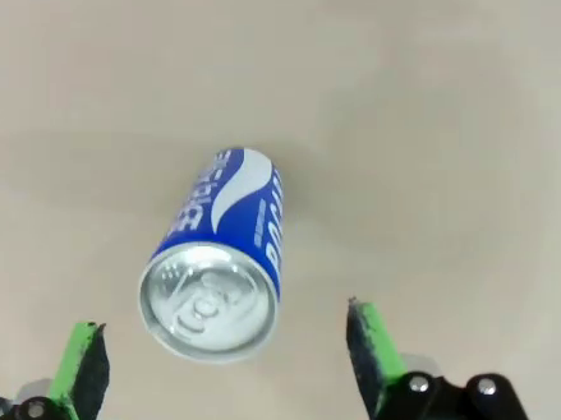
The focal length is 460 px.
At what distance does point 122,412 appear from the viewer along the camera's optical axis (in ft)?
1.20

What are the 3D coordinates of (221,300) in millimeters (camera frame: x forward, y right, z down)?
(162, -21, 33)

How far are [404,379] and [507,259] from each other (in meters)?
0.22

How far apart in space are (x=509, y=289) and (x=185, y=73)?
0.878ft

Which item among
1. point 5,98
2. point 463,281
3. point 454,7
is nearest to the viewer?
point 454,7

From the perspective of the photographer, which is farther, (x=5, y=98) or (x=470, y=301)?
(x=470, y=301)

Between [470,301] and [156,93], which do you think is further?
[470,301]

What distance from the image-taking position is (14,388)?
0.36 meters

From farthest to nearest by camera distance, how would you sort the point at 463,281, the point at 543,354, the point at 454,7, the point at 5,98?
the point at 543,354 → the point at 463,281 → the point at 5,98 → the point at 454,7

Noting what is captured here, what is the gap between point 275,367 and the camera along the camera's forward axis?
33.6cm

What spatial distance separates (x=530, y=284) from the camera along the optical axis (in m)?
0.30

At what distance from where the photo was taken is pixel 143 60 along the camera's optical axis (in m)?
0.25

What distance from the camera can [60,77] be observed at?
0.842ft

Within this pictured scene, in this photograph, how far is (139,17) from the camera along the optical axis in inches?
9.57

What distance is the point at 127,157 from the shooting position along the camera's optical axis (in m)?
0.28

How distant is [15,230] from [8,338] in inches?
4.51

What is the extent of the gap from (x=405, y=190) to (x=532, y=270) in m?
0.12

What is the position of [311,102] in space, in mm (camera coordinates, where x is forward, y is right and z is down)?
(262, 18, -62)

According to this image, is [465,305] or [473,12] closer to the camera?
[473,12]

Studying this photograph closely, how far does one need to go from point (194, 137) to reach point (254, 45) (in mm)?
66

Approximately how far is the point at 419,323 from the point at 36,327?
11.90 inches

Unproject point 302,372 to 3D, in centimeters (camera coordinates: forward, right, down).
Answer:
(33.8, 1.8, 12.4)

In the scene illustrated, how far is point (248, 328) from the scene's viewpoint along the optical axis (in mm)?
166
